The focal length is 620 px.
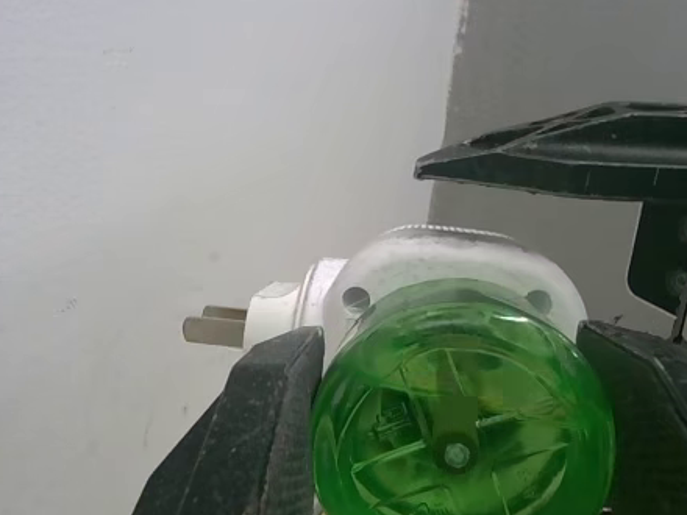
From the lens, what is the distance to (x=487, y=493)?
0.08 m

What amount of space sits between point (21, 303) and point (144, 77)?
0.10m

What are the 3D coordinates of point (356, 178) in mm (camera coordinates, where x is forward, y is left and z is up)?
(479, -11, 60)

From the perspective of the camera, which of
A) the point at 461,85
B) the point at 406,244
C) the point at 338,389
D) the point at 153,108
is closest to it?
the point at 338,389

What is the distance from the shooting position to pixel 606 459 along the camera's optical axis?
77 mm

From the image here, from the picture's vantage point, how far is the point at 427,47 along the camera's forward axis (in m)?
0.60

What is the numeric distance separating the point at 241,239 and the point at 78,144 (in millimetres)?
116

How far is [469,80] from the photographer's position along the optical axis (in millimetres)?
677

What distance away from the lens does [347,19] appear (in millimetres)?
416

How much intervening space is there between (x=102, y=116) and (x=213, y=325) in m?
0.13

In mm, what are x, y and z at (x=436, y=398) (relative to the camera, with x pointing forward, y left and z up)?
(84, -13, -19)

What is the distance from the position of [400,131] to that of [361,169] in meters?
0.10

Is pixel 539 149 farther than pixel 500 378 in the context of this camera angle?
Yes

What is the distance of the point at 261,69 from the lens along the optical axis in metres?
0.32

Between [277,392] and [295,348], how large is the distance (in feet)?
0.04

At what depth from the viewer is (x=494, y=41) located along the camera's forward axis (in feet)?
2.17

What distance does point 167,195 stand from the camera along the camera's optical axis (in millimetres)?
267

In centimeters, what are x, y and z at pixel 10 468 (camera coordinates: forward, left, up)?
(21.2, 11.0, -7.0)

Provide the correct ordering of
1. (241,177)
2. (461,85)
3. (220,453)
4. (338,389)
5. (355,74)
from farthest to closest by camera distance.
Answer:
(461,85)
(355,74)
(241,177)
(338,389)
(220,453)

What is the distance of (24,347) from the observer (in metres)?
0.21

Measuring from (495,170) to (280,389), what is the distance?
0.06 metres

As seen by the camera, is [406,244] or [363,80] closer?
[406,244]

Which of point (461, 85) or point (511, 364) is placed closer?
point (511, 364)
